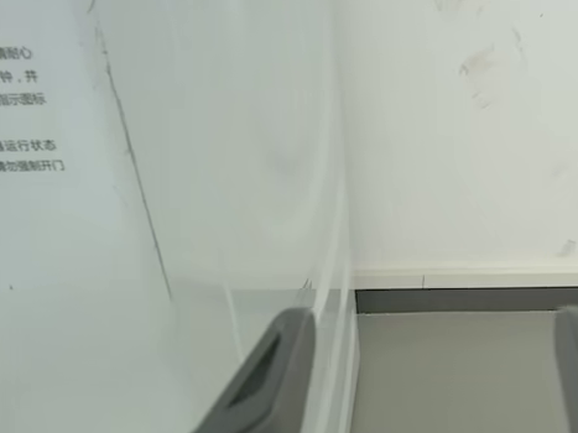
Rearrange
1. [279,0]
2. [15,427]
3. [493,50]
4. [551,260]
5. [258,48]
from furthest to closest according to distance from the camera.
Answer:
[551,260], [493,50], [279,0], [258,48], [15,427]

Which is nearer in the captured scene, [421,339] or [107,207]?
[107,207]

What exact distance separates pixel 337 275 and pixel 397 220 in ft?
0.892

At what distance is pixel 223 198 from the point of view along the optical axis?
0.296m

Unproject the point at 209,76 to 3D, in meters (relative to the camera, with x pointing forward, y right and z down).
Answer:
(0.289, -0.033, -0.060)

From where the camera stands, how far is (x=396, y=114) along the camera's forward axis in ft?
2.723

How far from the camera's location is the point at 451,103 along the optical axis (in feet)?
2.642

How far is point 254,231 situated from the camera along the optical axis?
0.346m

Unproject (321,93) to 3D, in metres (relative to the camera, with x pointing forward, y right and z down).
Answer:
(0.602, 0.032, -0.116)

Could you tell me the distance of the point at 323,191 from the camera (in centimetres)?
59.1

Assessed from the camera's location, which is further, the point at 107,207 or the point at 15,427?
the point at 15,427

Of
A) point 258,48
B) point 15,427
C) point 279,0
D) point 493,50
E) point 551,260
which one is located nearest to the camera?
point 15,427

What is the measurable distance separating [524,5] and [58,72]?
0.678m

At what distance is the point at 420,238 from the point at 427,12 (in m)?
0.309

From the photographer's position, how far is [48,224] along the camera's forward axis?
0.223 metres

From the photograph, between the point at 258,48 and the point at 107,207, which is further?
the point at 258,48

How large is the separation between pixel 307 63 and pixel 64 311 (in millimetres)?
357

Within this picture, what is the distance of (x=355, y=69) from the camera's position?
32.24 inches

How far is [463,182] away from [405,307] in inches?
8.78

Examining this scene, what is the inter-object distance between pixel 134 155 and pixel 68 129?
0.064 feet

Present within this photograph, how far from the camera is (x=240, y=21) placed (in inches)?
13.50

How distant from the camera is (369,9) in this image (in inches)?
30.89

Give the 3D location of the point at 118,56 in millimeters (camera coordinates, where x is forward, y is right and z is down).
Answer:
(206, -50, -48)
